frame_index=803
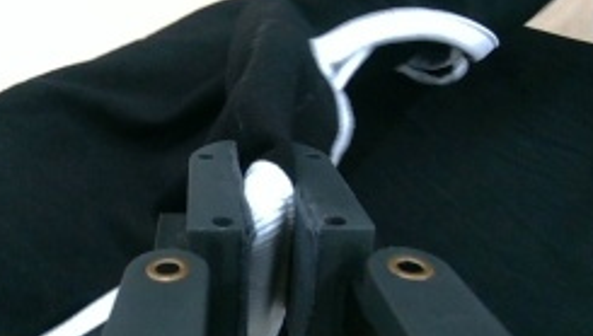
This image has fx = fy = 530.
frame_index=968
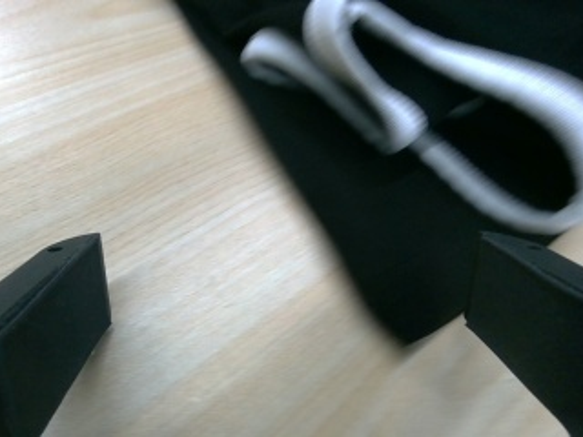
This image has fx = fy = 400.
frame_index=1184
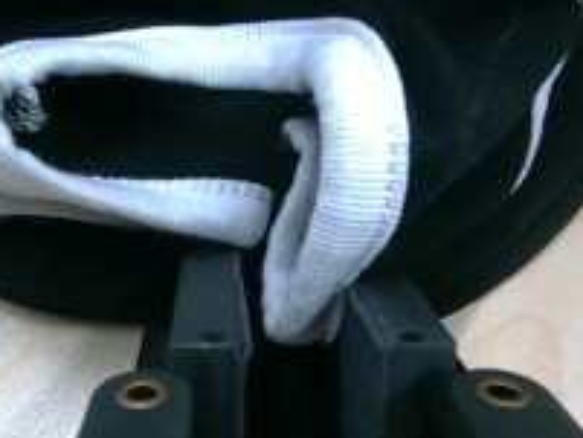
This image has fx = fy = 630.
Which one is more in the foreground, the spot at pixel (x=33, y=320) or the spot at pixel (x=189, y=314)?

The spot at pixel (x=189, y=314)

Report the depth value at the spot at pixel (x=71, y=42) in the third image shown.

85mm

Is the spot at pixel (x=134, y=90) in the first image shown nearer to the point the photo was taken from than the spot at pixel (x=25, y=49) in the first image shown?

Yes

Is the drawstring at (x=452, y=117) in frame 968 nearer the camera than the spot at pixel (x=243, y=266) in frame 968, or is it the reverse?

The spot at pixel (x=243, y=266) in frame 968

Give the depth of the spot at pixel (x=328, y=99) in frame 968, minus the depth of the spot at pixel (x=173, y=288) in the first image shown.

86mm

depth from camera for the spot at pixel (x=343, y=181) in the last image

78mm

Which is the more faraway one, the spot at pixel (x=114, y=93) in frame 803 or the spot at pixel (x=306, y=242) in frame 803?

The spot at pixel (x=114, y=93) in frame 803

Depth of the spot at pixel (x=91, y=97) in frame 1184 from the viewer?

91mm

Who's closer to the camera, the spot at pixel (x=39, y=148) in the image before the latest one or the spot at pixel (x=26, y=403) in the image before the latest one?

The spot at pixel (x=26, y=403) in the image before the latest one

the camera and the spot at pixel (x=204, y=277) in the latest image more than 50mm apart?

Yes

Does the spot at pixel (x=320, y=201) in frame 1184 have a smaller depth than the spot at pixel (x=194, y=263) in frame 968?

Yes

